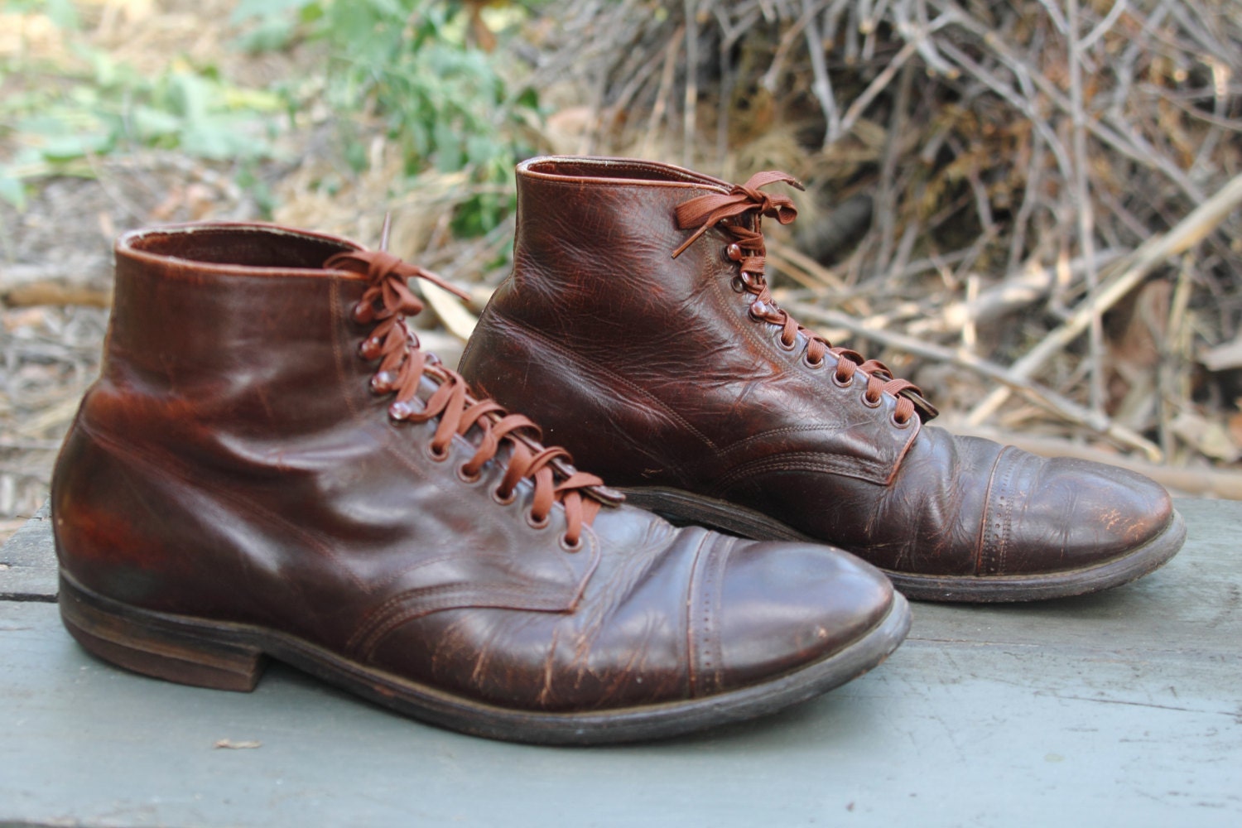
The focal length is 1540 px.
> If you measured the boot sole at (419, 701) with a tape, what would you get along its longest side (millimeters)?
I'd say 288 millimeters.
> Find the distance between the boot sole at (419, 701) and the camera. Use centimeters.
Depth: 53.7 centimeters.
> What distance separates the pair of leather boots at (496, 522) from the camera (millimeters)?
Around 545 millimeters.
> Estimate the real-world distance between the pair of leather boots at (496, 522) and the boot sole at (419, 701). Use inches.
~2.7 inches
